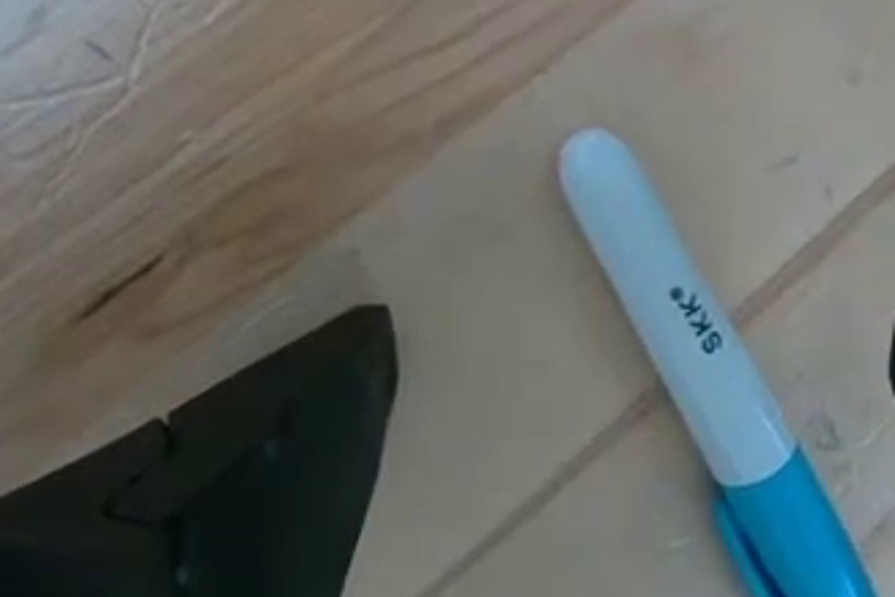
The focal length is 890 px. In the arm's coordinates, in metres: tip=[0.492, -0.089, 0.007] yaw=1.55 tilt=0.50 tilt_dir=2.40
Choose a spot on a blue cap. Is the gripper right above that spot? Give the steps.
Blue cap: at (800, 560)
Going straight down, the gripper lands at: (617, 340)
Gap right in the image ≈ 0.025 m
Gap up in the image ≈ -0.031 m
Image right, in the arm's axes = (cos(yaw), sin(yaw)) = (cos(1.55), sin(1.55)) = (0.021, 1.000)
Image up, in the arm's axes = (-sin(yaw), cos(yaw)) = (-1.000, 0.021)
Move = gap right × image right + gap up × image up = 0.025 × (0.021, 1.000) + (-0.031) × (-1.000, 0.021) = (0.032, 0.024) m
Target = tip + move = (0.492, -0.089) + (0.032, 0.024) = (0.524, -0.065) m
Length of the move = √(0.032² + 0.024²) = 0.040 m
Lined up (within 0.02 m)? 0.040 ≥ 0.02, so no
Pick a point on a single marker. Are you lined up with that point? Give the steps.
Single marker: at (688, 340)
Going straight down, the gripper lands at: (617, 340)
Gap right in the image ≈ 0.007 m
Gap up in the image ≈ 0.000 m
Image right, in the arm's axes = (cos(yaw), sin(yaw)) = (cos(1.55), sin(1.55)) = (0.021, 1.000)
Image up, in the arm's axes = (-sin(yaw), cos(yaw)) = (-1.000, 0.021)
Move = gap right × image right + gap up × image up = 0.007 × (0.021, 1.000) + 0.000 × (-1.000, 0.021) = (0.000, 0.007) m
Target = tip + move = (0.492, -0.089) + (0.000, 0.007) = (0.492, -0.082) m
Length of the move = √(0.000² + 0.007²) = 0.007 m
Lined up (within 0.02 m)? 0.007 < 0.02, so yes
